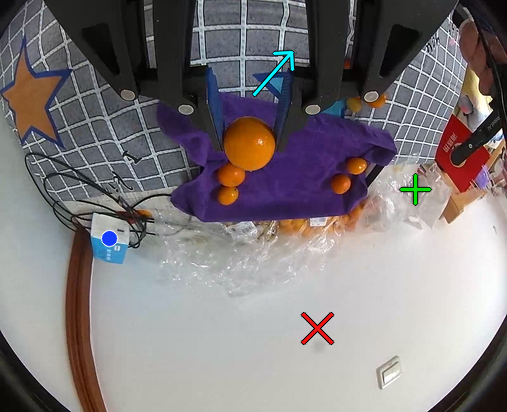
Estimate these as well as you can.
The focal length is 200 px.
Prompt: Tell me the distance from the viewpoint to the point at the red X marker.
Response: 0.376 meters

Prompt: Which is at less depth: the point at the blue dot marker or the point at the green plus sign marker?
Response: the point at the blue dot marker

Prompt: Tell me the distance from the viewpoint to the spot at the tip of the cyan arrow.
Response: 0.172 meters

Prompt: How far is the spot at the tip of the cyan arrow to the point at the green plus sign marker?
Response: 0.636 meters

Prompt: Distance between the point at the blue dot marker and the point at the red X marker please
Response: 0.507 meters

